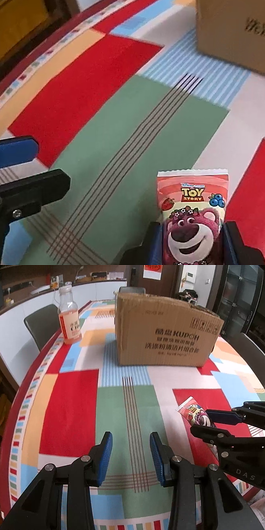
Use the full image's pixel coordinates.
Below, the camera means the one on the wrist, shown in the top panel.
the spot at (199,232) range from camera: 99 millimetres
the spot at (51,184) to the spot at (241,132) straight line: 148 millimetres
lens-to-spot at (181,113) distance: 209 millimetres
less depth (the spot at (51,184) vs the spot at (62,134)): the spot at (51,184)
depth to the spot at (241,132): 182 millimetres
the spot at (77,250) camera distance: 162 millimetres
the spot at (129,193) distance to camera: 178 millimetres
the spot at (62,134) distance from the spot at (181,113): 115 millimetres
